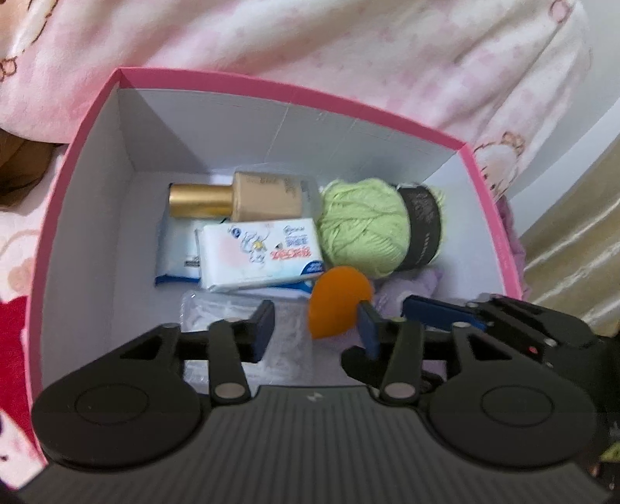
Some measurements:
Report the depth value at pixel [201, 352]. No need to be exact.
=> 3 inches
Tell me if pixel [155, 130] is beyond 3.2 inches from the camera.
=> Yep
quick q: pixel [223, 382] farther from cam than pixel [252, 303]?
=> Nope
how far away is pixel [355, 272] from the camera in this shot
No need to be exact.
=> 8 inches
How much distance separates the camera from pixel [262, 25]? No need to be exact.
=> 6 inches
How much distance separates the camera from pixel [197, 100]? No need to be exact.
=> 6 inches
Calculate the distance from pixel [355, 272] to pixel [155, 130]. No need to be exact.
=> 7 inches
